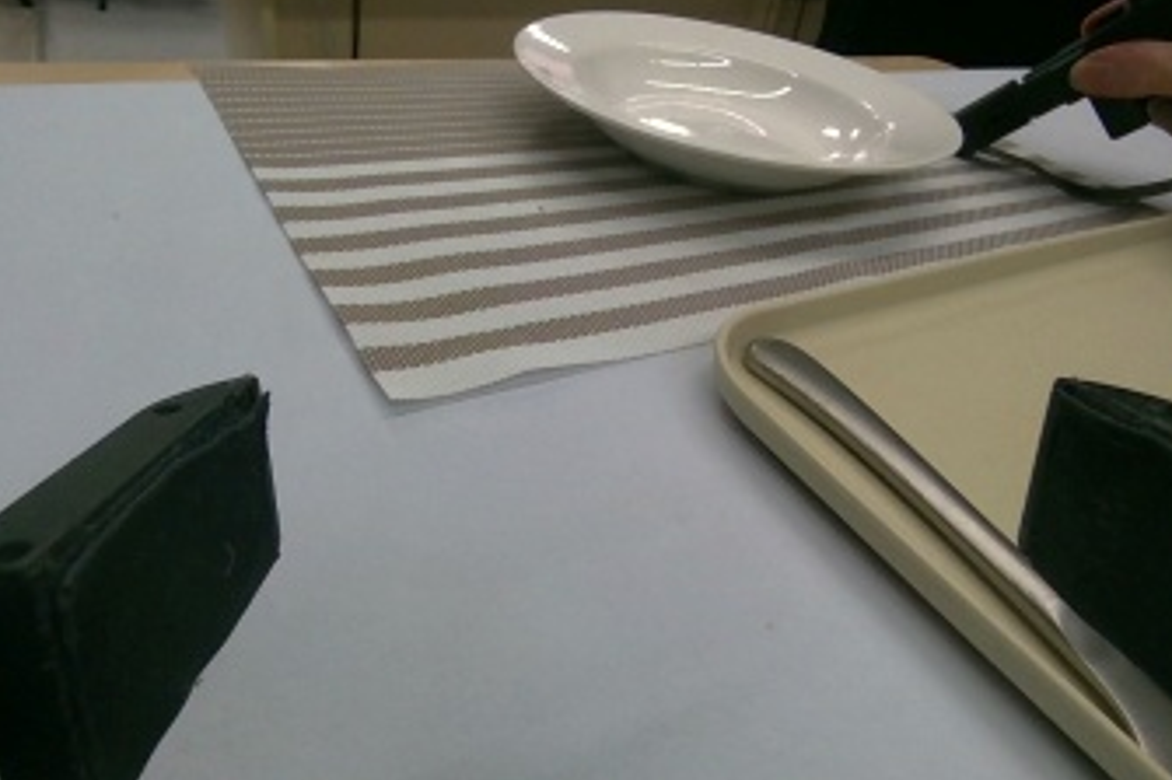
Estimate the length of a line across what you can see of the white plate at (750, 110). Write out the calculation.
Real size ≈ 19.1 cm
Edges: (516, 52), (940, 158)
Size in the image = √((940 - 516)² + (158 - 52)²) = 437 px
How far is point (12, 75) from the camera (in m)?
0.381
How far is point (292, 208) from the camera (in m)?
0.272
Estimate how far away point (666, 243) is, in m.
0.295
